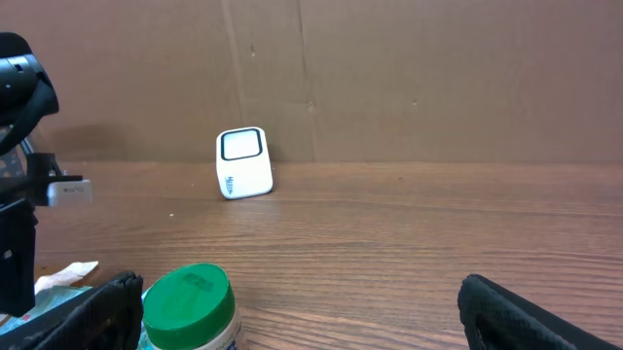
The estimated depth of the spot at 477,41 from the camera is 49.3 centimeters.
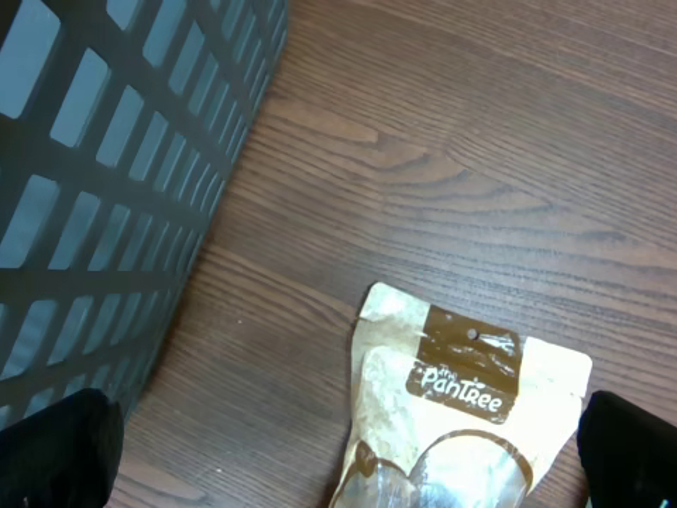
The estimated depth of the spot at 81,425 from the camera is 8.2 centimeters.
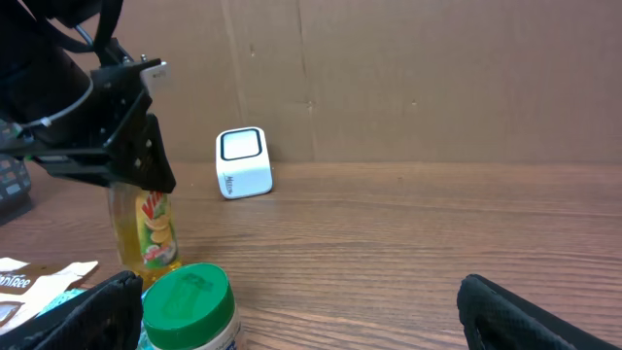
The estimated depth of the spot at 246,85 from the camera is 62.6 centimeters.
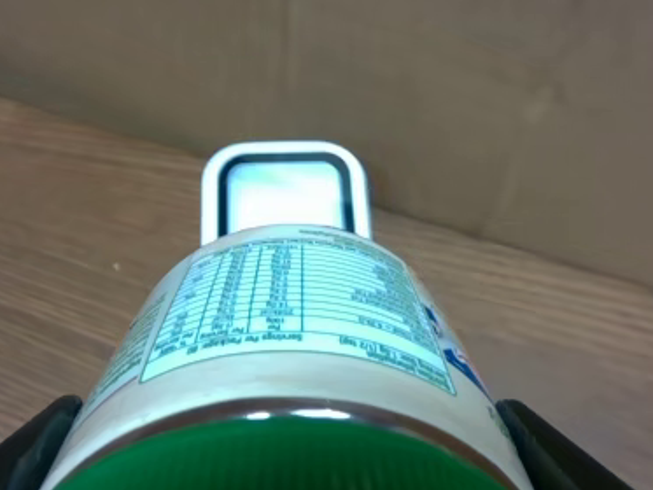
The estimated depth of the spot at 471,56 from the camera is 30.1 centimeters.
